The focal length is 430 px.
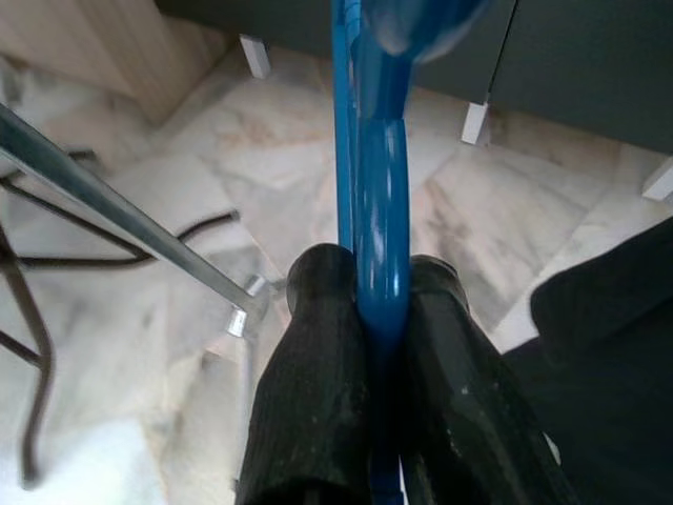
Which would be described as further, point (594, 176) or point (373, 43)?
point (594, 176)

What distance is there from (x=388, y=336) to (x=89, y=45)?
112.6 centimetres

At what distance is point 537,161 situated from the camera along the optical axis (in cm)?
97.5

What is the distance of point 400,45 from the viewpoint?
65mm

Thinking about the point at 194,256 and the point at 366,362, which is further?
the point at 194,256

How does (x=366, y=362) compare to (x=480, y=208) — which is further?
(x=480, y=208)

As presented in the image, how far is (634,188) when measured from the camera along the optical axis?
92.8 centimetres

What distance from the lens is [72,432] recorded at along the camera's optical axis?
0.80 meters

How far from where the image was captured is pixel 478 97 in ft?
2.56

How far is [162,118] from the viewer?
113.0cm

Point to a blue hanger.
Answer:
(376,210)

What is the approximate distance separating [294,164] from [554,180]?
23.52 inches

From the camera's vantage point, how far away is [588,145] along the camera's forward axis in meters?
0.98

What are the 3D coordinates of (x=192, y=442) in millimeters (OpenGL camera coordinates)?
(-267, -342, -778)

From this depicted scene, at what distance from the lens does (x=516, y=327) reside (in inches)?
32.14

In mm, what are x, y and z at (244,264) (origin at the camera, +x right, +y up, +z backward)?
(-206, -22, -928)

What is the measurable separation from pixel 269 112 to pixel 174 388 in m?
0.72
